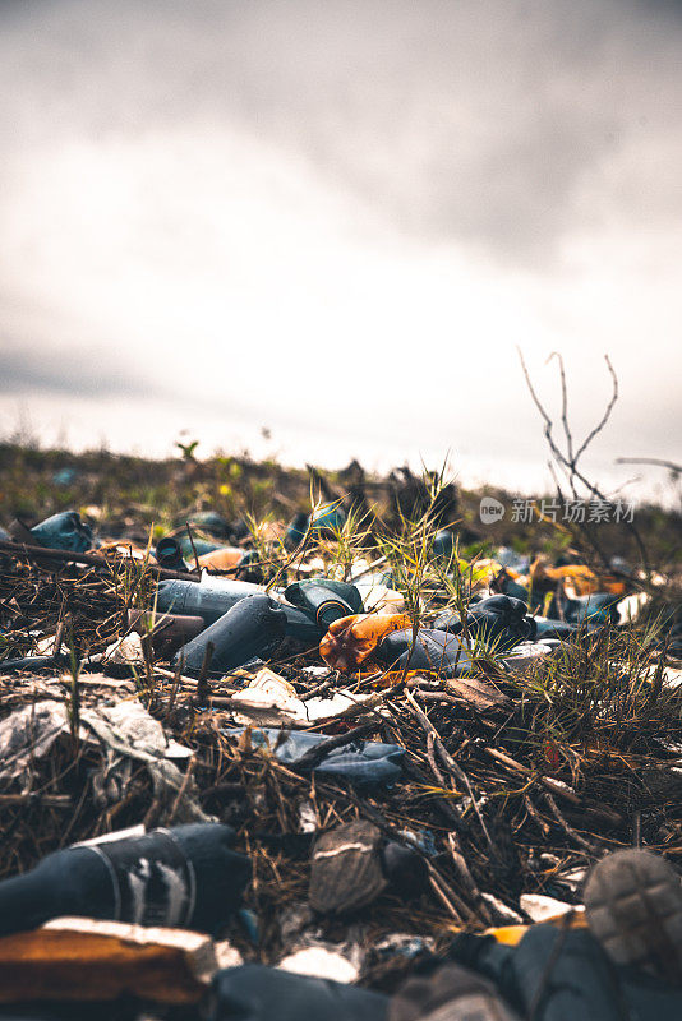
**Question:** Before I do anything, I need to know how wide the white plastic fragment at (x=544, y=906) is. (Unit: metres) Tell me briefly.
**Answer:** Approximately 0.025 m.

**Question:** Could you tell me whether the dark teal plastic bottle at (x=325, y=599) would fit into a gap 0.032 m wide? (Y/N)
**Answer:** N.

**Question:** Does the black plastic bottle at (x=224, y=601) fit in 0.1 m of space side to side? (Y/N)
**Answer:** Y.

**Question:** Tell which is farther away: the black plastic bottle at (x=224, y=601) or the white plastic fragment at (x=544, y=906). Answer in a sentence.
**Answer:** That would be the black plastic bottle.

